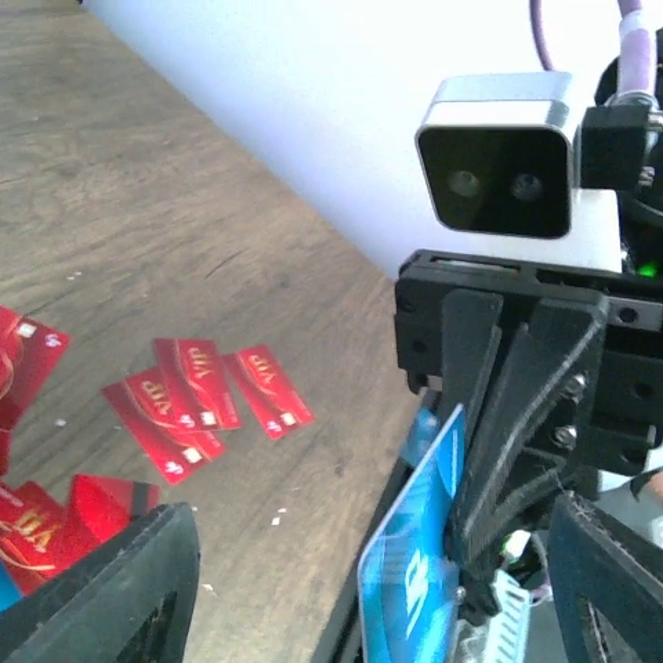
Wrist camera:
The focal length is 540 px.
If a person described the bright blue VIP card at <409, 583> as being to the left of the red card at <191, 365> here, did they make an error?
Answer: yes
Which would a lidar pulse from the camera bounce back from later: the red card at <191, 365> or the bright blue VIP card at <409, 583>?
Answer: the red card
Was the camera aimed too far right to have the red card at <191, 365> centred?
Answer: yes
